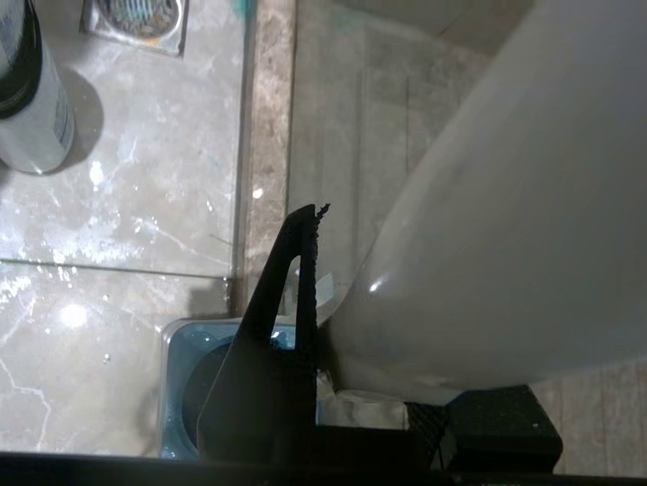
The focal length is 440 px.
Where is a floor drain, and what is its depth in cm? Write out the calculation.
Position in the image: (133, 19)
Edge pixels: (80, 28), (185, 28)
Size in the image = 185 - 80 = 105 px
Physical size ≈ 11.3 cm
Distance from the camera = focal length · physical size / size in the image = 440 · 11.3 / 105 = 47.4 cm
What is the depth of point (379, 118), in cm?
56.2
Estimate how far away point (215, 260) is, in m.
0.484
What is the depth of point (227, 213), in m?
0.499
